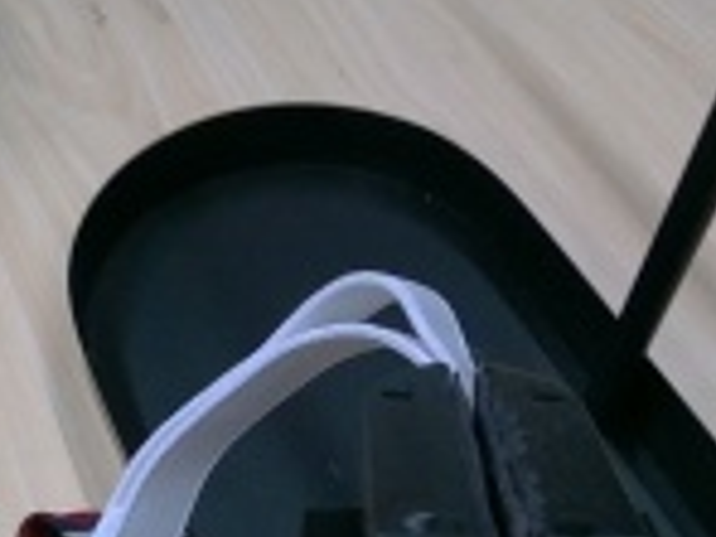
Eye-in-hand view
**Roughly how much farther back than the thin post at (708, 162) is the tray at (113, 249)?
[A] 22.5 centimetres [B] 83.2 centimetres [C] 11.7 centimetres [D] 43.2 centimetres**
C

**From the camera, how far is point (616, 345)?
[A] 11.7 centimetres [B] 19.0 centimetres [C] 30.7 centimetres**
C

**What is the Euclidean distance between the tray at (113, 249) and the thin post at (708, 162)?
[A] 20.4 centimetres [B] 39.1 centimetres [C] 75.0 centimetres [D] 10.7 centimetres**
A

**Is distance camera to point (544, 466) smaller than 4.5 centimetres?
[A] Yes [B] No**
B

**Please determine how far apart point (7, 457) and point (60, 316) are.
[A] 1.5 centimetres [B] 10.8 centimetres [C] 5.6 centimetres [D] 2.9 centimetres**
C

